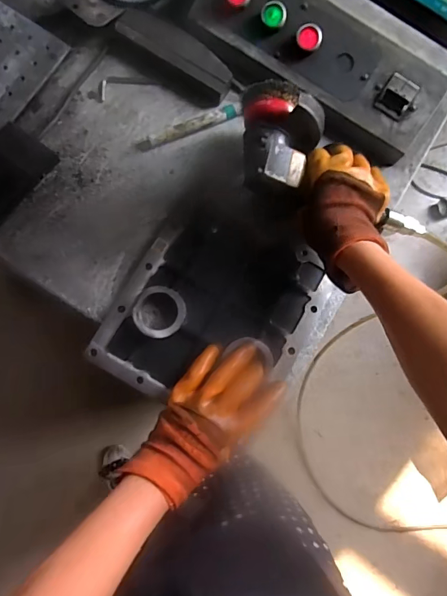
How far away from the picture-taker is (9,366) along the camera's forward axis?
1522 mm

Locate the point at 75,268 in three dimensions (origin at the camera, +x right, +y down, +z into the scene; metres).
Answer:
(-0.173, -0.035, 0.490)

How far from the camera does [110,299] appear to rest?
49.1 cm

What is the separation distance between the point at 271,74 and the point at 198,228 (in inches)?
8.33

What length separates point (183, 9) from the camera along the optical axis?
0.520m

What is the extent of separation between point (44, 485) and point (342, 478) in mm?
1170

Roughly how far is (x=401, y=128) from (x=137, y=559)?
1.756 feet

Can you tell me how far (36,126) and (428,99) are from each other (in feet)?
1.544

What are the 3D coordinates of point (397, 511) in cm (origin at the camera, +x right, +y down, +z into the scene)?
(52.2, 64.1, 126.1)

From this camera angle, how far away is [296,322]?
0.493 meters

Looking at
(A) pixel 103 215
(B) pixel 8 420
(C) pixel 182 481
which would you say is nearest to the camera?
(C) pixel 182 481

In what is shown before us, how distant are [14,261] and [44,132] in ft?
0.532

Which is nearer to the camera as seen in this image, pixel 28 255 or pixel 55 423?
pixel 28 255

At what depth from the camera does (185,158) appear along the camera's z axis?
0.518m

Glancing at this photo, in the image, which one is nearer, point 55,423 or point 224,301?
point 224,301

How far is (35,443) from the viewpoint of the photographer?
163.7cm

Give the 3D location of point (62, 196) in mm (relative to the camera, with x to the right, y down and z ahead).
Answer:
(-192, -121, 500)

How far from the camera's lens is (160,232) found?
19.70 inches

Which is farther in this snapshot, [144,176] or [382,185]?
[144,176]

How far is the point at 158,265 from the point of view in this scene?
488mm

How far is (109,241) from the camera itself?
50.1 cm

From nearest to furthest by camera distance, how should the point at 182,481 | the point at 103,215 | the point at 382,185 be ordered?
the point at 182,481 < the point at 382,185 < the point at 103,215

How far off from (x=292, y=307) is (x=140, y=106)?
31.4 cm
